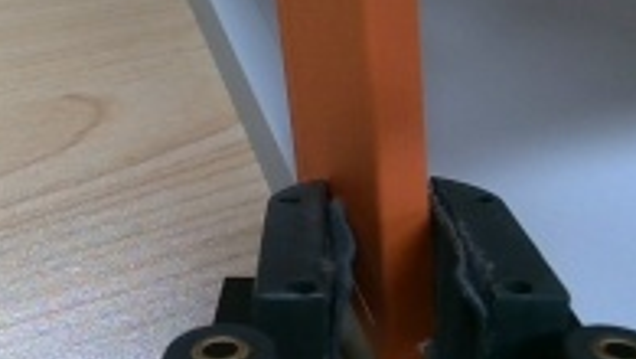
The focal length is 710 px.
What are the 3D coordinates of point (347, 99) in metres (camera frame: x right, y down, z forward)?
(0.003, -0.009, 0.081)

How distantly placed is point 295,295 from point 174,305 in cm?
5.2

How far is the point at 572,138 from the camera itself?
0.135m

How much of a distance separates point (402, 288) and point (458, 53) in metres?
0.077

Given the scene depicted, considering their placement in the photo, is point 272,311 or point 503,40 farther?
point 503,40

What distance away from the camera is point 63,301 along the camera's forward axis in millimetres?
113

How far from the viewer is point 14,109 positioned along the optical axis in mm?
134

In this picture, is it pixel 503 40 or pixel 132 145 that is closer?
pixel 132 145

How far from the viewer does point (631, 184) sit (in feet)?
0.420

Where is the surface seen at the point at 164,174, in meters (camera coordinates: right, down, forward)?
(-0.028, -0.001, 0.130)

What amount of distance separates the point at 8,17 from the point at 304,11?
90 millimetres

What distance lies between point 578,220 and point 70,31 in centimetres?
10.7

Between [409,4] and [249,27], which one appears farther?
[249,27]

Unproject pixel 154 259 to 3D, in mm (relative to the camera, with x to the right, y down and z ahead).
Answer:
(-28, 14, 120)

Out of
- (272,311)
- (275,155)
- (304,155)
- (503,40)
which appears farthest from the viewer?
(503,40)

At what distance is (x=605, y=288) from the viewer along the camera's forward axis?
0.358ft

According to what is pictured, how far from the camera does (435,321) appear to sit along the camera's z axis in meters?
0.085

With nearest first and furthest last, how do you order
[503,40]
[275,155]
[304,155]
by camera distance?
1. [304,155]
2. [275,155]
3. [503,40]

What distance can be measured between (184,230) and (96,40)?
5.0 cm

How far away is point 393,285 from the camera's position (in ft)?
0.274

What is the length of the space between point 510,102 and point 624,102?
0.026 metres

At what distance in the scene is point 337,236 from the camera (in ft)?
0.282

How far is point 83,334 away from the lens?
4.33 inches
